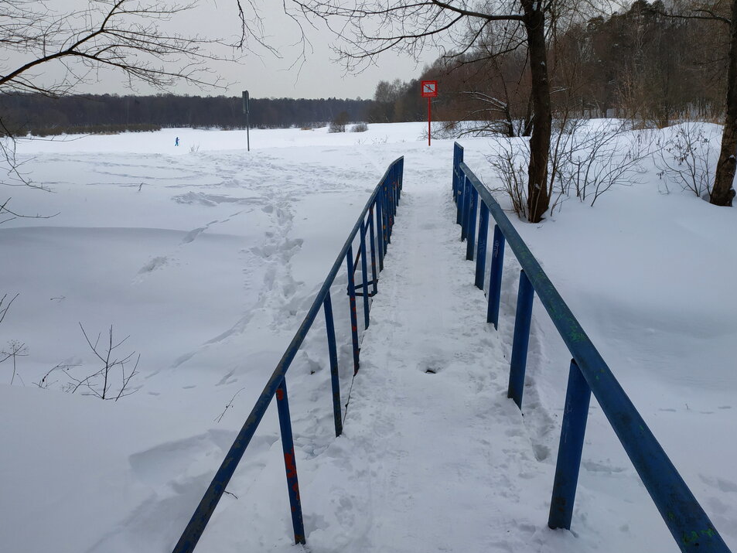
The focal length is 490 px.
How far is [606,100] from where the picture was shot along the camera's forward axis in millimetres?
29212

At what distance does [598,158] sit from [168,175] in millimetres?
8137

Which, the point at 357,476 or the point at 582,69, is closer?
the point at 357,476

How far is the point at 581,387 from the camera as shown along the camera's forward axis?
1.58m

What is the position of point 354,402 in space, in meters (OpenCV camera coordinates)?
(-0.08, 0.71, 2.79)

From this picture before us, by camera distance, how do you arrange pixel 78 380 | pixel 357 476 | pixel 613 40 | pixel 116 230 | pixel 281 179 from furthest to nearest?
pixel 613 40 → pixel 281 179 → pixel 116 230 → pixel 78 380 → pixel 357 476

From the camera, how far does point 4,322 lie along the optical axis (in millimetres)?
4719

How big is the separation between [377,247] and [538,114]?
266 cm

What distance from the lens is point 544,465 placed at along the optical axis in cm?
216

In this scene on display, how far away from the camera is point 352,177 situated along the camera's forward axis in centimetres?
1039

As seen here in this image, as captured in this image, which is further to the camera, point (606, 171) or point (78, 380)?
point (606, 171)

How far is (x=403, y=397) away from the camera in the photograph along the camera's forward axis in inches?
110

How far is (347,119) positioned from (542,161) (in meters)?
57.1

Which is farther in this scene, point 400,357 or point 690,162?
point 690,162

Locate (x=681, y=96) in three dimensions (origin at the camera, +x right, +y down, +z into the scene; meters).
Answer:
(15.31, -8.81, 23.62)

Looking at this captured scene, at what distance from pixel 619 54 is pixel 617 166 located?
2776 cm

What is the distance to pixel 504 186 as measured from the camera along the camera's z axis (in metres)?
7.61

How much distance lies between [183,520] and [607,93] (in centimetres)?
3394

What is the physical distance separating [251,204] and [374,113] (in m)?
55.3

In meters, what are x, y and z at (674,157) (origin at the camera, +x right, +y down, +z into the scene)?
(5.08, -1.98, 8.03)

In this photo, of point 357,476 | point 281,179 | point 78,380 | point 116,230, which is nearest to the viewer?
point 357,476

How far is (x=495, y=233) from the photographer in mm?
3287

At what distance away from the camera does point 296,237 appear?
6.57 m
